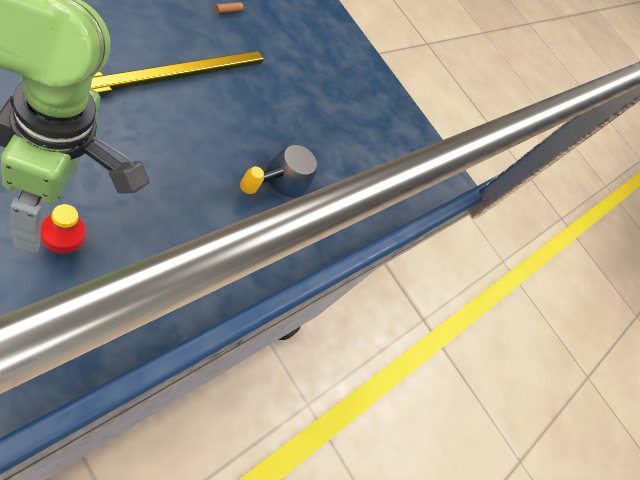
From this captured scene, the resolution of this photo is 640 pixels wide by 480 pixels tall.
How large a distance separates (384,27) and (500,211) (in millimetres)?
1168

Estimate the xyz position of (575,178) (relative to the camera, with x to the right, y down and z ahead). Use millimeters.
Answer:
(1446, -348, 2971)

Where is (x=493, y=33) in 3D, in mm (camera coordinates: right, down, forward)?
(1108, -1318, 3352)

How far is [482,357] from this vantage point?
2.04 m

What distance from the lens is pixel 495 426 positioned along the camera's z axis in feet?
6.27

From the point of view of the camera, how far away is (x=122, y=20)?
0.87m

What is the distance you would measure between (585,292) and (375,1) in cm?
188.2

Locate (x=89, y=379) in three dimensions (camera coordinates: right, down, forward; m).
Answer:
(-0.262, 0.159, 0.598)

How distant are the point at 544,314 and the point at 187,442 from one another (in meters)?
1.63

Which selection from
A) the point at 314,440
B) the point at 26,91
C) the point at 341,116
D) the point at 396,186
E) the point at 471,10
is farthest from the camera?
the point at 471,10

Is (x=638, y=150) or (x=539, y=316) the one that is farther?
(x=638, y=150)

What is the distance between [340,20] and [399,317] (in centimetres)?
113.6

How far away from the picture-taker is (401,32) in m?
2.87

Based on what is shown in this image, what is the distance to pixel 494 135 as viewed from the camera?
15.87 inches

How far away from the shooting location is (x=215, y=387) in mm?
1526

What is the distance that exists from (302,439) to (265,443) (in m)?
0.12

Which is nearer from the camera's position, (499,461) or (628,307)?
(499,461)

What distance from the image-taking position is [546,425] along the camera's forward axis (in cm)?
202.1

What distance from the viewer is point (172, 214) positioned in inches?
29.24

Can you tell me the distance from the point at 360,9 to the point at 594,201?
1674 millimetres

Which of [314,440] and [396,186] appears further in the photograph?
[314,440]

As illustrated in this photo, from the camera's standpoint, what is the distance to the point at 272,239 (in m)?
0.27

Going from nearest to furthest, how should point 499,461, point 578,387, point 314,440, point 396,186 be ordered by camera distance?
point 396,186, point 314,440, point 499,461, point 578,387
